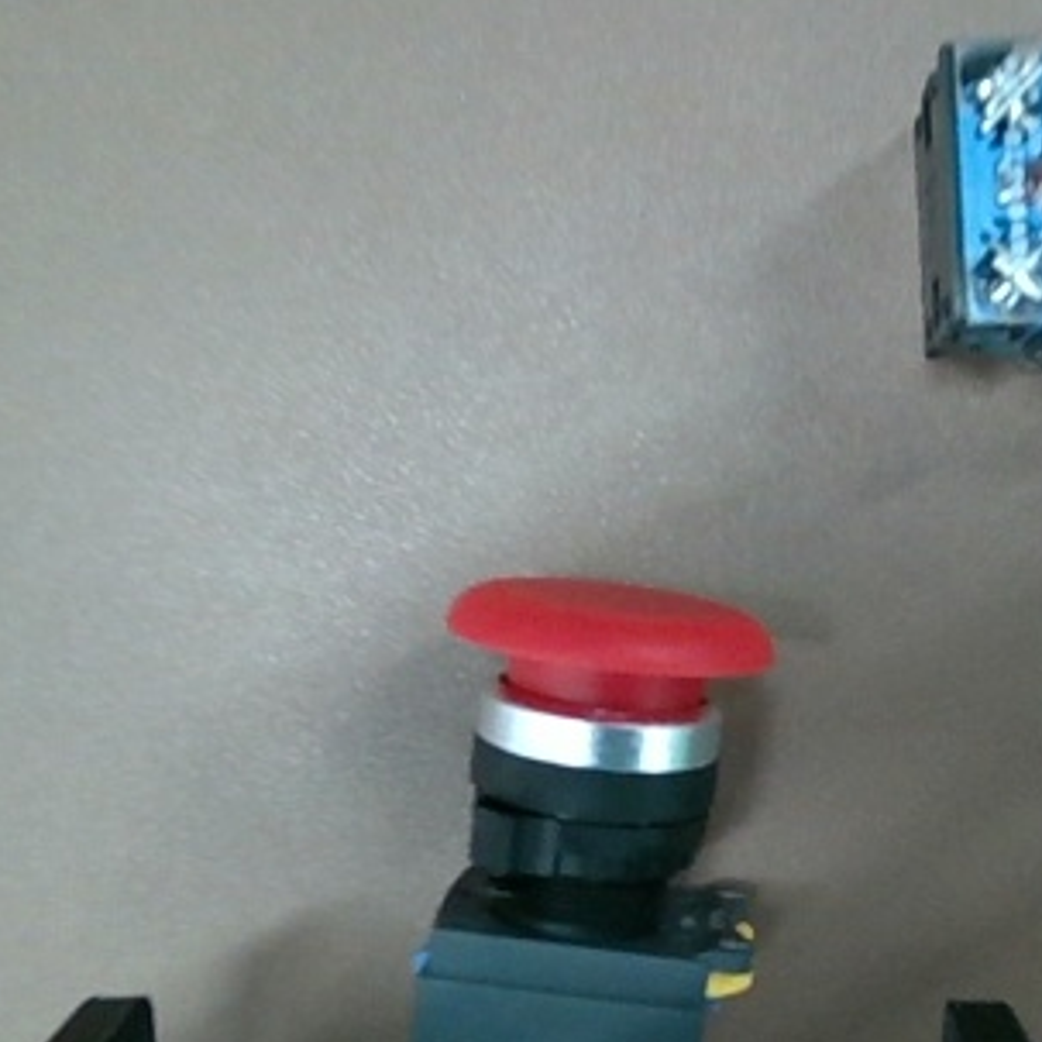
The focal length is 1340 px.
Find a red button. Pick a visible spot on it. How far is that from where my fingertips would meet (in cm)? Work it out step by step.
Where the fingertips would meet: pixel (552, 1031), depth: about 16.4 cm
Red button: pixel (593, 648), depth: about 14.5 cm
Ahead = object depth - fingertip depth = 14.5 - 16.4 = -1.9 cm
Right of the fingertips: about 0.6 cm
Down from the fingertips: about -4.9 cm
Straight-line distance = sqrt(ahead^2 + right^2 + down^2) = sqrt((-1.9)^2 + 0.6^2 + (-4.9)^2) = 5.3 cm
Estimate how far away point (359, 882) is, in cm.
17.8
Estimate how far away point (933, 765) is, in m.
0.18
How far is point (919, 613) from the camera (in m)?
0.18
